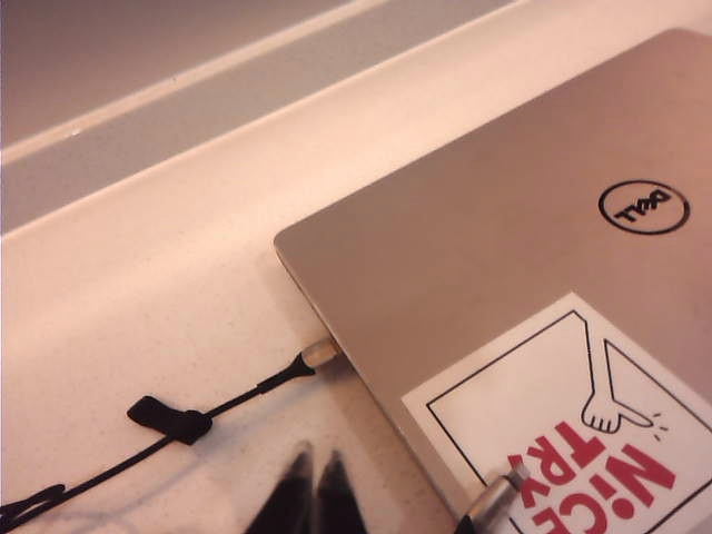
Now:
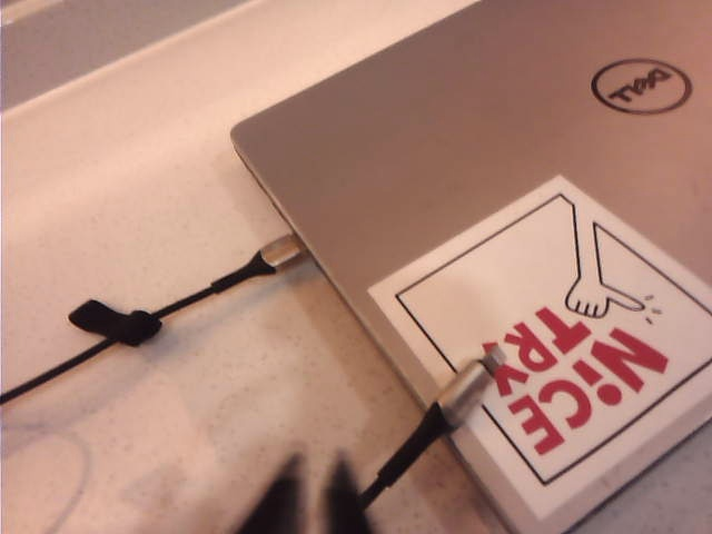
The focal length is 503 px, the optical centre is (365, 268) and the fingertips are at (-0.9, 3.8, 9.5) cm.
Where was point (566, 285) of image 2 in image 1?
[582, 400]
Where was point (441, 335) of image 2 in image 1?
[469, 445]
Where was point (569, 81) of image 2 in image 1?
[578, 199]
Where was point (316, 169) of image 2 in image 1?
[352, 278]
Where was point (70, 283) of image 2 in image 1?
[126, 377]
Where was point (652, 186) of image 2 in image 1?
[656, 305]
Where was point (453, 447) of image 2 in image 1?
out of view
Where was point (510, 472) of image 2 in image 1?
out of view
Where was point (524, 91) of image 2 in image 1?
[538, 208]
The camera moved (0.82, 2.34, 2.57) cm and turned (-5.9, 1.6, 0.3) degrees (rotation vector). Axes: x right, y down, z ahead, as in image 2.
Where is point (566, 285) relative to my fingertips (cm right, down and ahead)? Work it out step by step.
Match in image 1: (582, 400)
Lens distortion: small
Without the rotation = (582, 400) rotated by (5.9, -1.6, -0.3) degrees = (562, 344)
Shift in y = 344 − 285 = 59 px
Pixels from centre = 344 − 268 = 76 px
Depth = (focal length × move down − pixels from centre × move ahead) ÷ shift = (503 × 2.34 − 76 × 2.57) ÷ 59 = (1177.02 − 195.32) ÷ 59 = 981.7 ÷ 59 = 16.6 cm
Right of the camera = (x − centre x) × depth ÷ focal length = (566 − 365) × 16.6 ÷ 503 = 6.6 cm
Down from the camera = (y − centre y) × depth ÷ focal length = (285 − 268) × 16.6 ÷ 503 = 0.6 cm
Offset = (right, down, depth) − fingertips = (6.6, 0.6, 16.6) − (-0.9, 3.8, 9.5) = (7.5, -3.2, 7.1) cm
Between the fingers? no
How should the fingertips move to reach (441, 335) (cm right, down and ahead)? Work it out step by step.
Match in image 1: (469, 445)
Lens distortion: small
Without the rotation = (469, 445) rotated by (5.9, -1.6, -0.3) degrees = (452, 387)
Shift in y = 387 − 335 = 52 px
Pixels from centre = 387 − 268 = 119 px
Depth = (focal length × move down − pixels from centre × move ahead) ÷ shift = (503 × 2.34 − 119 × 2.57) ÷ 52 = (1177.02 − 305.83) ÷ 52 = 871.19 ÷ 52 = 16.8 cm
Right of the camera = (x − centre x) × depth ÷ focal length = (441 − 365) × 16.8 ÷ 503 = 2.5 cm
Down from the camera = (y − centre y) × depth ÷ focal length = (335 − 268) × 16.8 ÷ 503 = 2.2 cm
Offset = (right, down, depth) − fingertips = (2.5, 2.2, 16.8) − (-0.9, 3.8, 9.5) = (3.4, -1.6, 7.3) cm
Between the fingers? no
